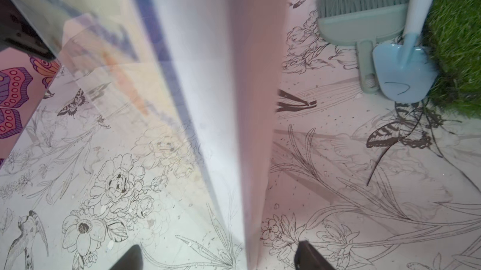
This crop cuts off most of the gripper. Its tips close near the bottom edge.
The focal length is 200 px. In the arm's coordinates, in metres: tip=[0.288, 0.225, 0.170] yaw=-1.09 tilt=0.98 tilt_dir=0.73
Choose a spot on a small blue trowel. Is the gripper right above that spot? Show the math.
Small blue trowel: pixel (406, 72)
Going straight down, the gripper lands at: (267, 254)
Gap right in the image ≈ 0.186 m
Gap up in the image ≈ 0.186 m
Image right, in the arm's axes = (cos(yaw), sin(yaw)) = (cos(-1.09), sin(-1.09)) = (0.462, -0.887)
Image up, in the arm's axes = (-sin(yaw), cos(yaw)) = (0.887, 0.462)
Move = gap right * image right + gap up * image up = 0.186 * (0.462, -0.887) + 0.186 * (0.887, 0.462) = (0.251, -0.079) m
Target = tip + move = (0.288, 0.225) + (0.251, -0.079) = (0.539, 0.146) m
Distance to move = sqrt(0.251^2 + (-0.079)^2) = 0.263 m
Lined up (within 0.02 m)? 0.263 >= 0.02, so no
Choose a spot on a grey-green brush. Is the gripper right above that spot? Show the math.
Grey-green brush: pixel (362, 12)
Going straight down, the gripper lands at: (267, 254)
Gap right in the image ≈ 0.171 m
Gap up in the image ≈ 0.301 m
Image right, in the arm's axes = (cos(yaw), sin(yaw)) = (cos(-1.09), sin(-1.09)) = (0.462, -0.887)
Image up, in the arm's axes = (-sin(yaw), cos(yaw)) = (0.887, 0.462)
Move = gap right * image right + gap up * image up = 0.171 * (0.462, -0.887) + 0.301 * (0.887, 0.462) = (0.346, -0.013) m
Target = tip + move = (0.288, 0.225) + (0.346, -0.013) = (0.634, 0.212) m
Distance to move = sqrt(0.346^2 + (-0.013)^2) = 0.346 m
Lined up (within 0.02 m)? 0.346 >= 0.02, so no
